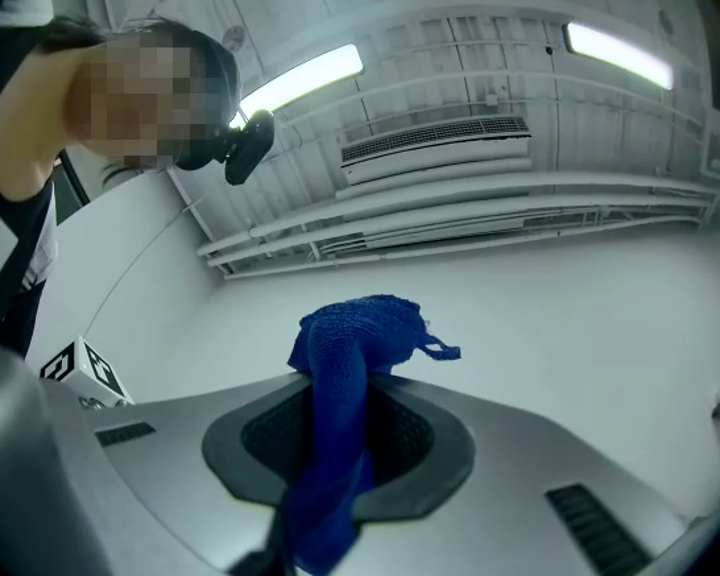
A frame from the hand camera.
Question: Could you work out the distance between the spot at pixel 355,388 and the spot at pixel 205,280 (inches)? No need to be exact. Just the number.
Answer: 105

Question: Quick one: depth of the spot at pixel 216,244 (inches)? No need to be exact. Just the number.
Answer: 69

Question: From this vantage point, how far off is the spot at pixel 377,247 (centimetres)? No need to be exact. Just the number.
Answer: 162

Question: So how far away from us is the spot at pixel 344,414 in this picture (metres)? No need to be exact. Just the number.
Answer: 0.08

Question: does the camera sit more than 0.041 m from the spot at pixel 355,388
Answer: Yes.

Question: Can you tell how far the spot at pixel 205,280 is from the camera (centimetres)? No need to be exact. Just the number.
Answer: 199

